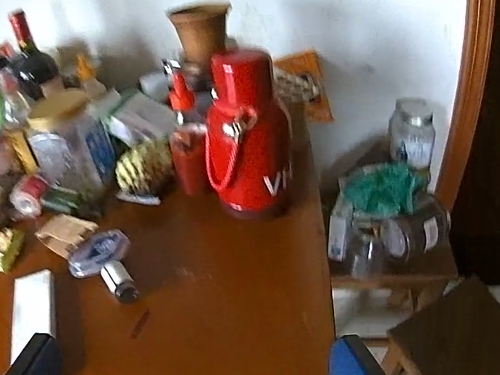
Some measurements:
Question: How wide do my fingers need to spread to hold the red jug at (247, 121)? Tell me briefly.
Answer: To fit around the red jug at (247, 121), the fingers should spread 0.095 meters.

